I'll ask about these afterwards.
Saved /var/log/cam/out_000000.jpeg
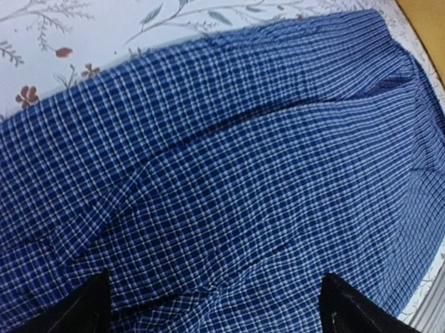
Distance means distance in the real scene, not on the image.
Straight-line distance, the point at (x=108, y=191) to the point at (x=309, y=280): fourteen centimetres.
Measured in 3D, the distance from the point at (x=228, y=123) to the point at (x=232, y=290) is ten centimetres.
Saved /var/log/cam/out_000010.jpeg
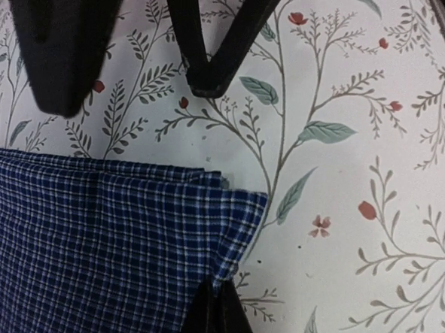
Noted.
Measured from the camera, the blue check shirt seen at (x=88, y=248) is eleven centimetres away.
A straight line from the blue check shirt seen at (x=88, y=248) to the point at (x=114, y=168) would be four centimetres long.
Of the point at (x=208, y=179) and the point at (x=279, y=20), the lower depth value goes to the point at (x=208, y=179).
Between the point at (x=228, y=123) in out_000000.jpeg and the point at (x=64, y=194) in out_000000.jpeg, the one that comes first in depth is the point at (x=64, y=194) in out_000000.jpeg.
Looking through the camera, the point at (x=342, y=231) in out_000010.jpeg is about eleven centimetres away.
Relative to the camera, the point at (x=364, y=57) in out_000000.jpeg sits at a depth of twenty-three centimetres.
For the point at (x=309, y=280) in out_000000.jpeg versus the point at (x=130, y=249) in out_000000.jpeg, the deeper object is the point at (x=309, y=280) in out_000000.jpeg.
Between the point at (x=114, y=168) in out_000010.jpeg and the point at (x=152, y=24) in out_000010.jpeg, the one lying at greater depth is the point at (x=152, y=24) in out_000010.jpeg.
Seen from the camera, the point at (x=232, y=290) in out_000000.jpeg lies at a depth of fourteen centimetres.
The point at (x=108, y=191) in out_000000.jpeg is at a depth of thirteen centimetres.
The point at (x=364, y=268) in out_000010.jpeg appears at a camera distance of eleven centimetres.
